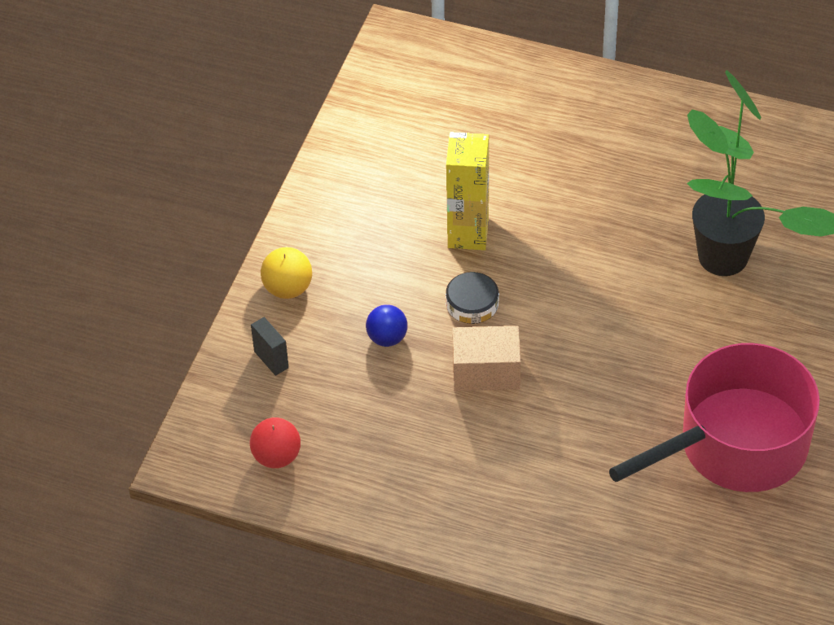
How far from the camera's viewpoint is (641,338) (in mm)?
3779

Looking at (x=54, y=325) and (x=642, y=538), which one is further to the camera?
(x=54, y=325)

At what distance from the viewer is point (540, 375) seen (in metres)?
3.74

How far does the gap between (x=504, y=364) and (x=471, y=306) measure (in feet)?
0.50

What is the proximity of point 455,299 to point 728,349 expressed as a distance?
453 millimetres

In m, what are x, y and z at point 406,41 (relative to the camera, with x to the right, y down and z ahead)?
(-0.019, -0.478, 4.191)

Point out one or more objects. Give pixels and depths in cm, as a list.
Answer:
- box (486,358): 367.1 cm
- ball (386,325): 373.1 cm

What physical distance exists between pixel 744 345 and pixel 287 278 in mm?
731

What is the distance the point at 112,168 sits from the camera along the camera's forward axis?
16.987ft

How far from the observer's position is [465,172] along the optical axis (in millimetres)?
3746

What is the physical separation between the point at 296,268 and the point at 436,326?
9.50 inches

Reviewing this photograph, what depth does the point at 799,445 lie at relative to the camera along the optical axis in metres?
3.54

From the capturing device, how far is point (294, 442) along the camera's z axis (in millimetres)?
3604

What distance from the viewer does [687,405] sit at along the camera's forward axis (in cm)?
355.7

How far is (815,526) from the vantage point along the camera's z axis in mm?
3557

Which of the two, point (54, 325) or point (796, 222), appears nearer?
point (796, 222)

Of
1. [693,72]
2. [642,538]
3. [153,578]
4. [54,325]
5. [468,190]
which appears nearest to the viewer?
[642,538]

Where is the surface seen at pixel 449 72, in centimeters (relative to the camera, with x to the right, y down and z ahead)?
(5.8, -41.9, 414.3)
